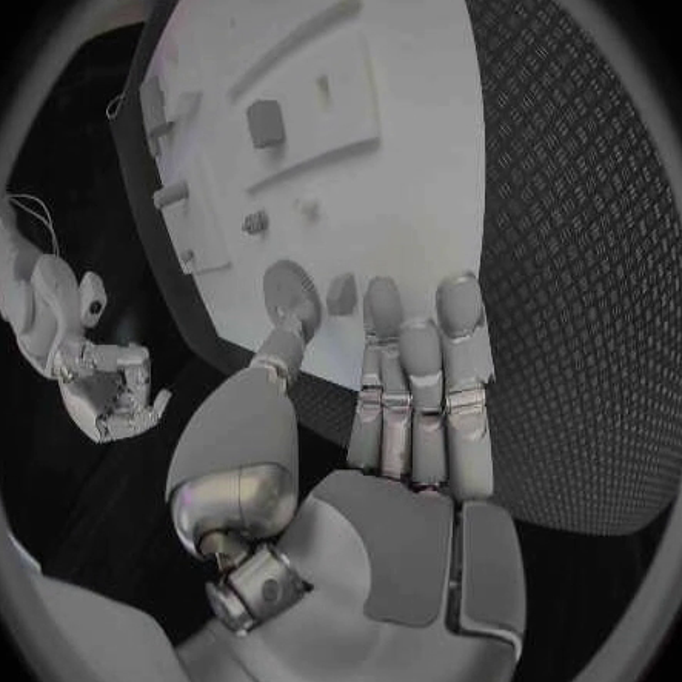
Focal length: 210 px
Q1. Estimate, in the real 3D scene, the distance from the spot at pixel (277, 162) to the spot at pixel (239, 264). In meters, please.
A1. 0.115

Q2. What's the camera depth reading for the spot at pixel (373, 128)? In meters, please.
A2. 0.085

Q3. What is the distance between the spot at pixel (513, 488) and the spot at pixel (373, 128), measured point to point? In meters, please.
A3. 0.298

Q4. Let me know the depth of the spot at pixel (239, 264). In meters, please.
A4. 0.210

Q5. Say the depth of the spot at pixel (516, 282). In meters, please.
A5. 0.098

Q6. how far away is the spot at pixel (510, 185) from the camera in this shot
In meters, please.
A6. 0.077

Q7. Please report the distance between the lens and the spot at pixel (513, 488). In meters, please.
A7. 0.170

